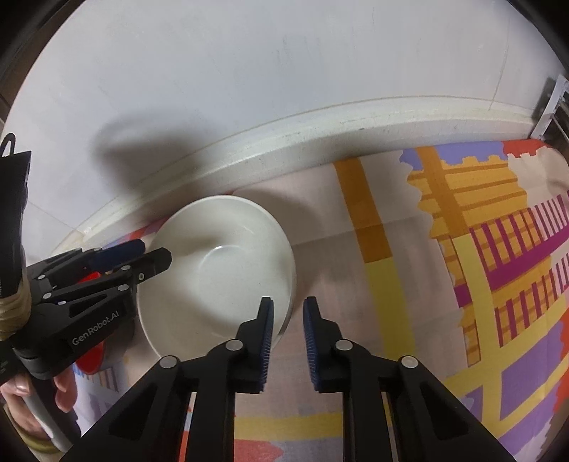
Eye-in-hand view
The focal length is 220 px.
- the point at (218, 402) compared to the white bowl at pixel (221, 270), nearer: point at (218, 402)
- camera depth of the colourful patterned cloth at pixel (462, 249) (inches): 5.8
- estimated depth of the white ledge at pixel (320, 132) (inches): 6.7
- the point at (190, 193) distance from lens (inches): 7.9
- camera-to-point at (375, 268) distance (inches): 6.4
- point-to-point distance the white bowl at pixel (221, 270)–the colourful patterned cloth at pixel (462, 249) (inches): 8.6
